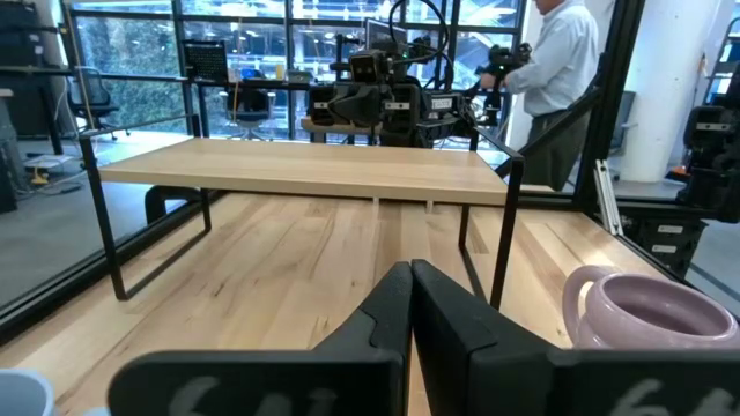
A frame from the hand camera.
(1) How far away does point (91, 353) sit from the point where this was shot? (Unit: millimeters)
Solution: 331
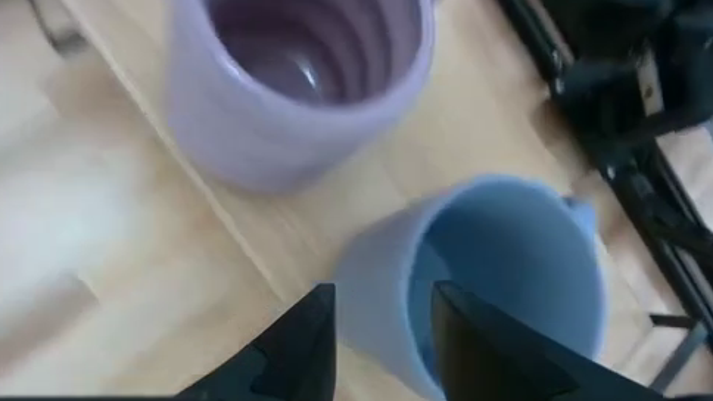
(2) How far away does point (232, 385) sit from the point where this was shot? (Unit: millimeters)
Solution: 60
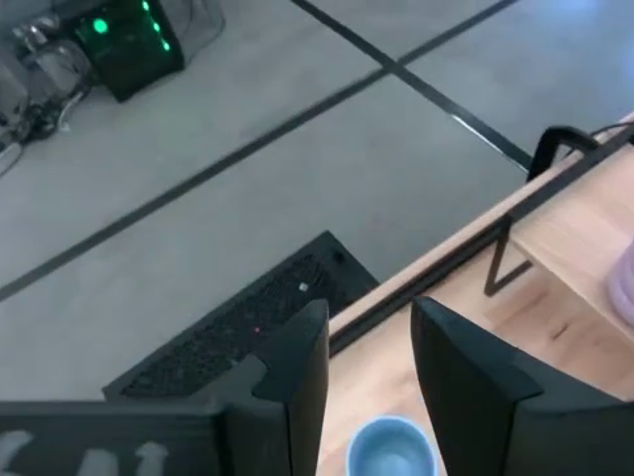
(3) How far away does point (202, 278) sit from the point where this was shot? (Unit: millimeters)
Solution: 1624
